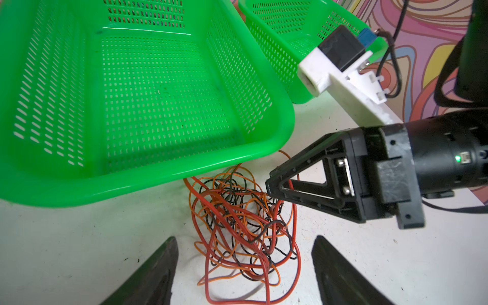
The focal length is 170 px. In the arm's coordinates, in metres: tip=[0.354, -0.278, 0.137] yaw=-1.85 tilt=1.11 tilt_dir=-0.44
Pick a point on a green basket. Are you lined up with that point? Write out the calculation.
Green basket: pixel (145, 96)
Spot straight below the gripper: (213, 262)
Error right in the image: about -0.129 m
Error up in the image: about 0.206 m
Image right, in the arm's axes = (cos(yaw), sin(yaw)) = (cos(-1.85), sin(-1.85)) = (-0.276, -0.961)
Image up, in the arm's axes = (-sin(yaw), cos(yaw)) = (0.961, -0.276)
Move = error right * image right + error up * image up = -0.129 * (-0.276, -0.961) + 0.206 * (0.961, -0.276) = (0.234, 0.067) m
New position = tip + move = (0.354, -0.278) + (0.234, 0.067) = (0.588, -0.211) m
Length of the move = sqrt(0.234^2 + 0.067^2) = 0.243 m
Lined up (within 0.02 m)? 0.243 >= 0.02, so no
